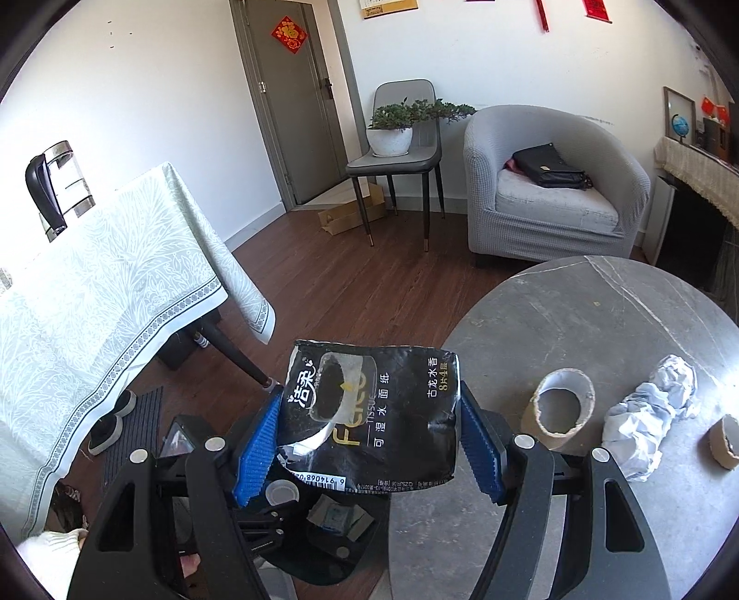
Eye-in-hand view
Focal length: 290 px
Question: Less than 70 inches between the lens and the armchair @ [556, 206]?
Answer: yes

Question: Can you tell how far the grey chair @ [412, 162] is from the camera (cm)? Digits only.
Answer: 106.0

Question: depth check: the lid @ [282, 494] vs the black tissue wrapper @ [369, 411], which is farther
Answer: lid

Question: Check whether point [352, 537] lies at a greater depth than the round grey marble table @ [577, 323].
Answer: yes

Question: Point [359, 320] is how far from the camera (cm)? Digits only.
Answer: 103.3

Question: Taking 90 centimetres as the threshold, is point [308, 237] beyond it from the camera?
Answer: yes

